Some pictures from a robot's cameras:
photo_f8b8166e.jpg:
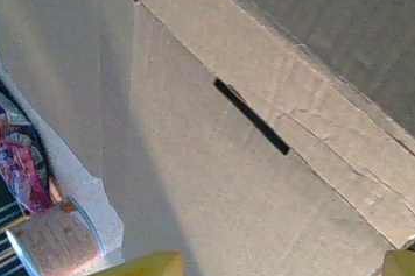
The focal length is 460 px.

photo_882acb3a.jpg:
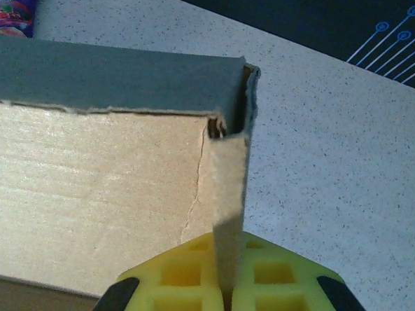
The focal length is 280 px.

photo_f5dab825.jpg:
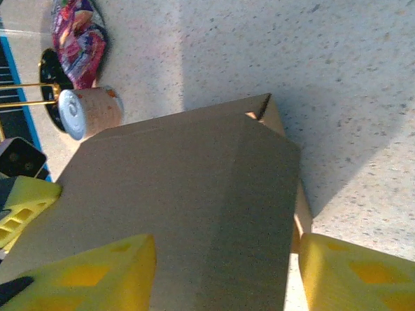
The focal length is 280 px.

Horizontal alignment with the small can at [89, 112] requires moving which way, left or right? Left.
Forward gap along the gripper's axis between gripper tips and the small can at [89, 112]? 0.292 m.
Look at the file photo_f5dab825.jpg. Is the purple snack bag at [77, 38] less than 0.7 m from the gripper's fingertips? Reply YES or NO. YES.
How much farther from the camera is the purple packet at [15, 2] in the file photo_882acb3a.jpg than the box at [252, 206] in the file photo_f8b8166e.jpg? 0.152 m.
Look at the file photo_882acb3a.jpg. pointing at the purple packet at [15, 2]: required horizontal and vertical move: 0.275 m left / 0.082 m up.
